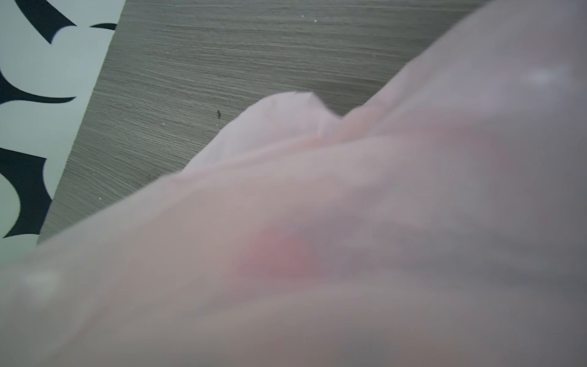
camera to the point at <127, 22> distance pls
11.1 inches.
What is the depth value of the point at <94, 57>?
12.9 inches.
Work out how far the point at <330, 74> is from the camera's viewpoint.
7.2 inches.
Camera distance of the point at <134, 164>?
9.4 inches.
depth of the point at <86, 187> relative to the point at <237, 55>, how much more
1.5 inches.
